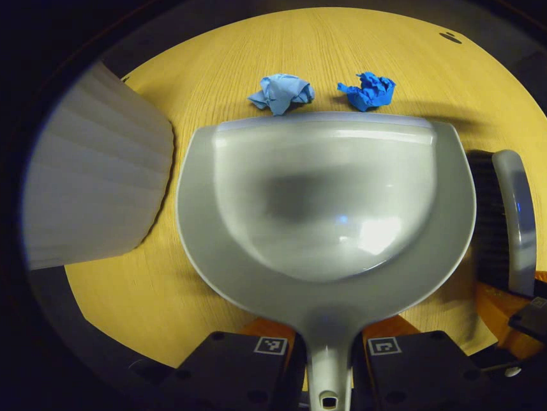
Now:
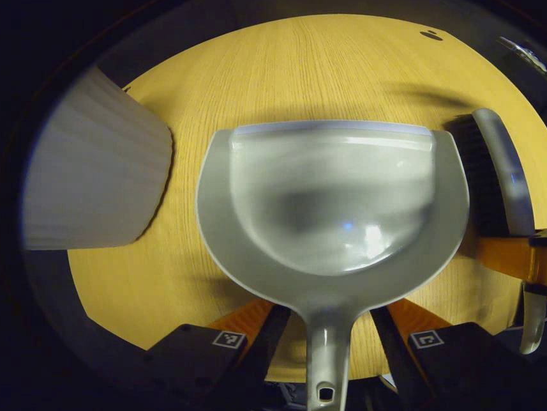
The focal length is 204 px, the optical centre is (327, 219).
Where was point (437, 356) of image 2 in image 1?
on the gripper
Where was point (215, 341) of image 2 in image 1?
on the gripper
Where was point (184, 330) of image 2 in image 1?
on the gripper
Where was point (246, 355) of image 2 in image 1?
on the gripper
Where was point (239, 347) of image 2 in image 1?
on the gripper
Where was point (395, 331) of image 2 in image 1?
on the gripper
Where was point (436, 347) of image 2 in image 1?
on the gripper
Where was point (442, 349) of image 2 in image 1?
on the gripper
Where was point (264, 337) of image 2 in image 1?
on the gripper
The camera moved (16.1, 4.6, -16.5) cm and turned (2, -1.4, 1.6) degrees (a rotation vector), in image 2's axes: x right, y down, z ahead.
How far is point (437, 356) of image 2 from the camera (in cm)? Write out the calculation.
Same point in image 1: it moves with the camera, so can't triangulate
Depth ≈ 5.4 cm
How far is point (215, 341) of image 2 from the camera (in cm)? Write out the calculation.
Same point in image 1: it moves with the camera, so can't triangulate
Depth ≈ 6.4 cm
